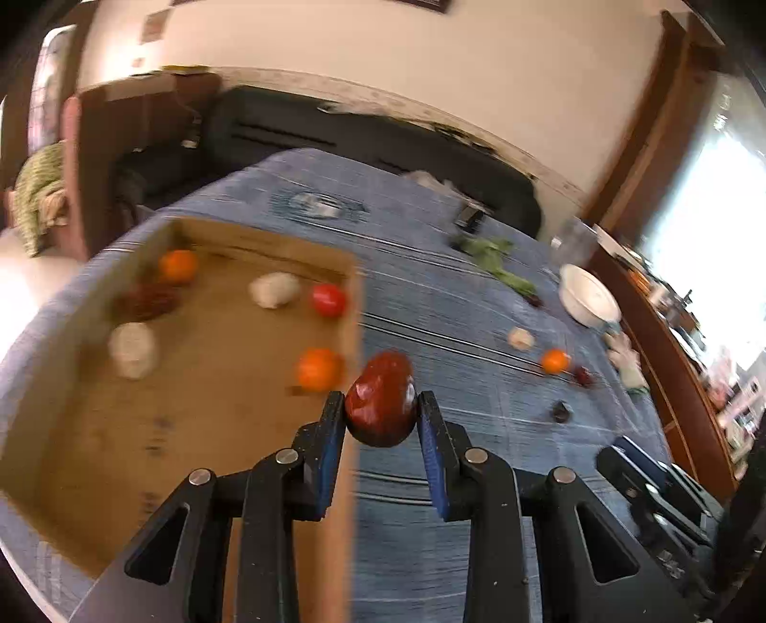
how far away is the glossy red jujube from the camera in this shot
Reply in plain English.
Maybe 10.3 centimeters.

how far away is the red fruit from the camera in this shot
Reply in plain English.
Maybe 24.4 centimeters.

how far away is the cardboard box from the camera in this shot
Reply in plain English.
Maybe 12.6 centimeters.

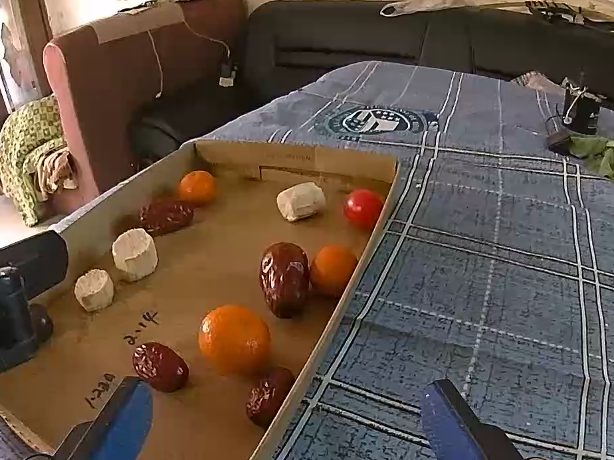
how far away is the small orange from the camera in this shot
Reply in plain English.
Maybe 22.8 centimeters.

how far away is the smaller date at pixel (269, 395) from the camera in this shot
Reply in plain English.
Maybe 17.1 centimeters.

how far away is the large date at pixel (286, 279) from the camera in this shot
Reply in plain English.
Maybe 22.4 centimeters.

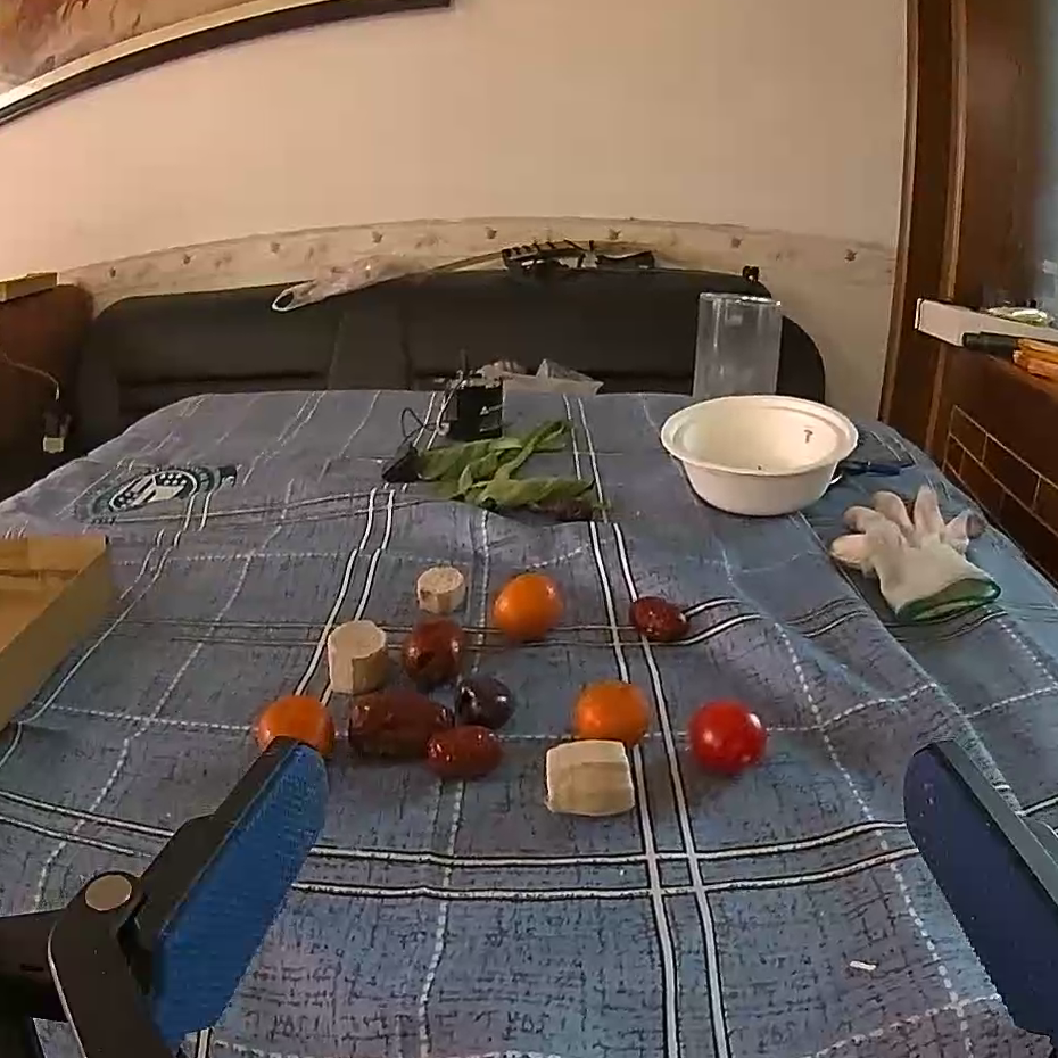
how far away is the red tomato from the camera in this shot
Reply in plain English.
Maybe 26.4 centimeters.

how far away is the white bowl from the camera in this shot
Reply in plain English.
Maybe 57.1 centimeters.

how far away is the white glove from the camera in this shot
Reply in plain English.
Maybe 41.0 centimeters.

